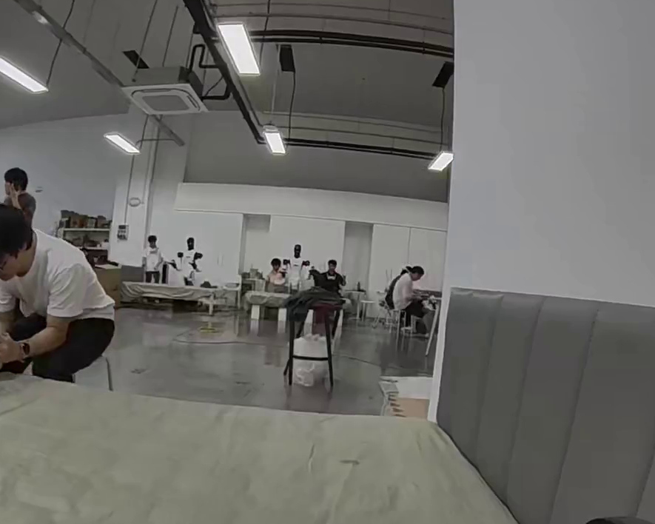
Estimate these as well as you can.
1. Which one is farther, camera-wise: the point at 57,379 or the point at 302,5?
The point at 302,5 is farther.
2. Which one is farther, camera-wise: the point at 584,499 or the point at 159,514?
The point at 159,514 is farther.
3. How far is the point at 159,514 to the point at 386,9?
~6.74 m
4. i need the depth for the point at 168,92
Its depth is about 5.43 m.
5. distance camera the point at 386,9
Roughly 5.66 m.
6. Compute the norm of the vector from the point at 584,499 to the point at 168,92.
roughly 6.25 m
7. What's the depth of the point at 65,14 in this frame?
About 5.51 m.
